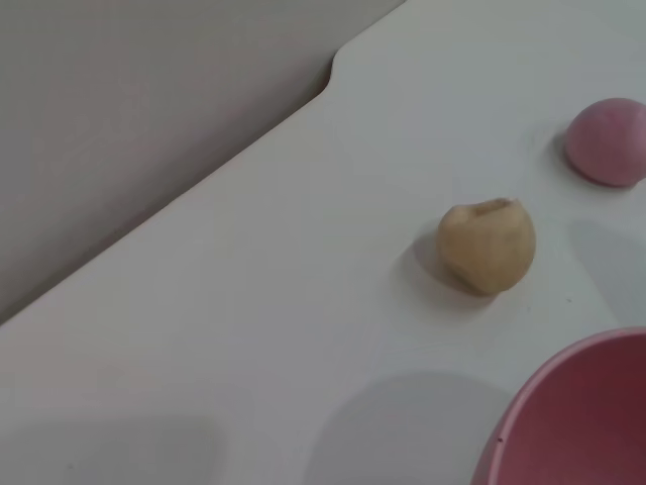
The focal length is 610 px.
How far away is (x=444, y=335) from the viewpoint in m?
0.357

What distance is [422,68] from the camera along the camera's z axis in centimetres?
50.4

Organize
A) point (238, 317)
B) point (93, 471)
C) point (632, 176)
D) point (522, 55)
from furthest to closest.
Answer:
point (522, 55)
point (632, 176)
point (238, 317)
point (93, 471)

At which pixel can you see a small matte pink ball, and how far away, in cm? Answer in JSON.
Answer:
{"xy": [608, 140], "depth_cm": 42.1}

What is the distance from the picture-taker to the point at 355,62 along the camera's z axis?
50.0 cm

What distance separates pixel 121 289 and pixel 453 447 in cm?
20.2

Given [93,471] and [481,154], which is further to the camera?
[481,154]

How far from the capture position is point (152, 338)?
0.339m

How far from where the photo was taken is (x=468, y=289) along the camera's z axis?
37.8 centimetres

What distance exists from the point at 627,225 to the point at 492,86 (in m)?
0.154

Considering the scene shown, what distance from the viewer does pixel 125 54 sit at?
325 millimetres

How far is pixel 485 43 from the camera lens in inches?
20.93

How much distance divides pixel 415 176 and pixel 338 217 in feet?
0.225

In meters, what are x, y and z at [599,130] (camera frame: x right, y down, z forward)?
(0.194, -0.078, 0.426)

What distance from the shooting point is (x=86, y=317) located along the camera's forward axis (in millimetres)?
342

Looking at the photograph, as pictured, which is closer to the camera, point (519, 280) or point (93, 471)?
point (93, 471)

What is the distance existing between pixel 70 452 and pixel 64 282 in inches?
3.92

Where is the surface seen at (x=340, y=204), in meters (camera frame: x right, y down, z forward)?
(0.016, -0.027, 0.409)
